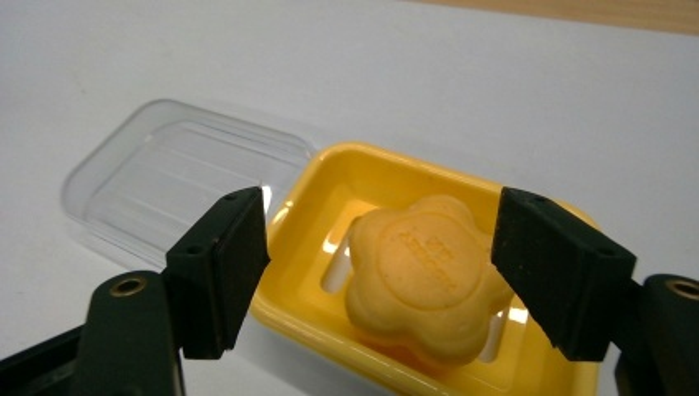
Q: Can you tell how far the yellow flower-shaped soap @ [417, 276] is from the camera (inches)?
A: Approximately 4.8 in.
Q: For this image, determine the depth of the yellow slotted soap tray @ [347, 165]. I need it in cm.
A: 17.6 cm, roughly.
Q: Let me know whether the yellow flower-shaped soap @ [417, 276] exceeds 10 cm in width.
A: No.
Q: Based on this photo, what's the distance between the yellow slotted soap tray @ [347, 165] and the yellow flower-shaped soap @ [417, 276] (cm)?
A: Around 7.2 cm.
